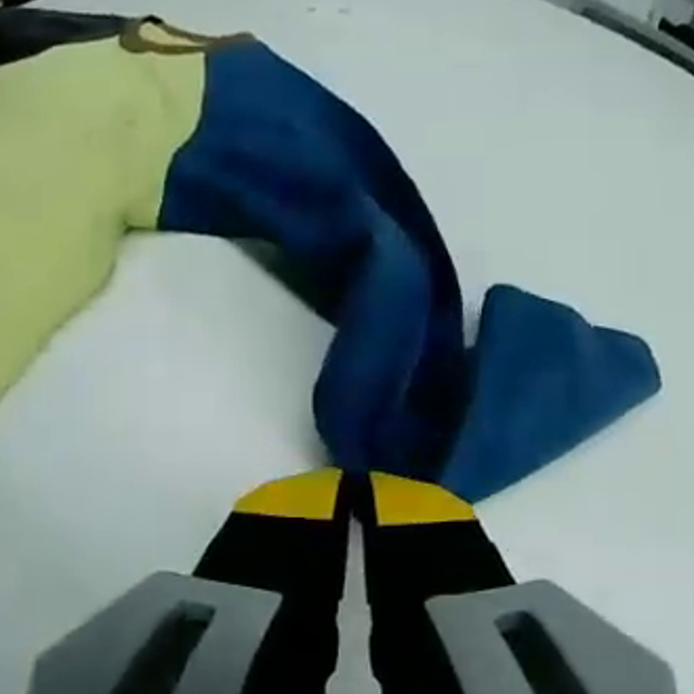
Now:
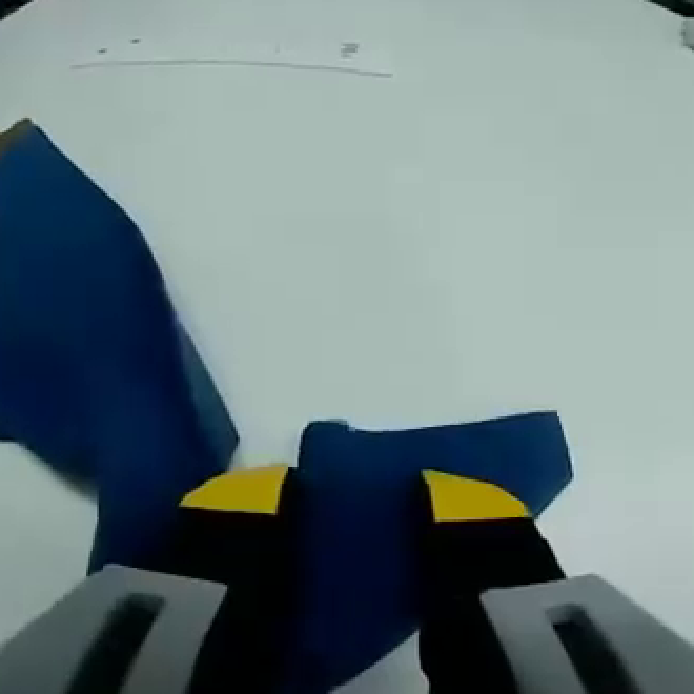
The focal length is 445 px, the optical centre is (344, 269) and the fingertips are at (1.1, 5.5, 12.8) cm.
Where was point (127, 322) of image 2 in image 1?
[371, 185]
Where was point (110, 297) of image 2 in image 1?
[354, 167]
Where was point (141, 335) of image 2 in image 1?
[391, 199]
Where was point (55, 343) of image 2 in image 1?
[297, 183]
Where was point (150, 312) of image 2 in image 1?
[397, 187]
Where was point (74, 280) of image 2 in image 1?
[317, 149]
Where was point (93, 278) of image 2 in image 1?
[337, 152]
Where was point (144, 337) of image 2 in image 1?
[393, 201]
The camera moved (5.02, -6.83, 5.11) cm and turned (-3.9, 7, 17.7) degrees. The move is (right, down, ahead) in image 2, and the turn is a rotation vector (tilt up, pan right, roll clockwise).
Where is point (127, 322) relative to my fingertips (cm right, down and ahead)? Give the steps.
Match in image 1: (371, 185)
Lens distortion: significant, but it mostly cancels in the depth
Corrected for the turn = (371, 185) rotated by (3.9, -7, -17.7) degrees = (285, 157)
Parallax in y = 157 − 322 = -165 px
Pixels from centre = 157 − 269 = -112 px
Depth = (focal length × move down − pixels from centre × move ahead) ÷ parallax = (445 × (-6.83) − (-112) × 5.11) ÷ (-165) = (-3039.35 − (-572.32)) ÷ (-165) = -2467.03 ÷ (-165) = 15.0 cm
Right of the camera ≈ -8.1 cm
Down from the camera ≈ 2.0 cm
From the fingertips = (right, down, depth) − fingertips = (-8.1, 2.0, 15.0) − (1.1, 5.5, 12.8) = (-9.2, -3.5, 2.2) cm
Would the fingertips close on that exact spot? no
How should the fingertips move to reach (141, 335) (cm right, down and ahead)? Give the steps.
Match in image 1: (391, 199)
Lens distortion: significant, but it mostly cancels in the depth
Corrected for the turn = (391, 199) rotated by (3.9, -7, -17.7) degrees = (309, 165)
Parallax in y = 165 − 335 = -170 px
Pixels from centre = 165 − 269 = -104 px
Depth = (focal length × move down − pixels from centre × move ahead) ÷ parallax = (445 × (-6.83) − (-104) × 5.11) ÷ (-170) = (-3039.35 − (-531.44)) ÷ (-170) = -2507.91 ÷ (-170) = 14.8 cm
Right of the camera ≈ -7.3 cm
Down from the camera ≈ 2.4 cm
From the fingertips = (right, down, depth) − fingertips = (-7.3, 2.4, 14.8) − (1.1, 5.5, 12.8) = (-8.4, -3.1, 2.0) cm
Would the fingertips close on that exact spot? no
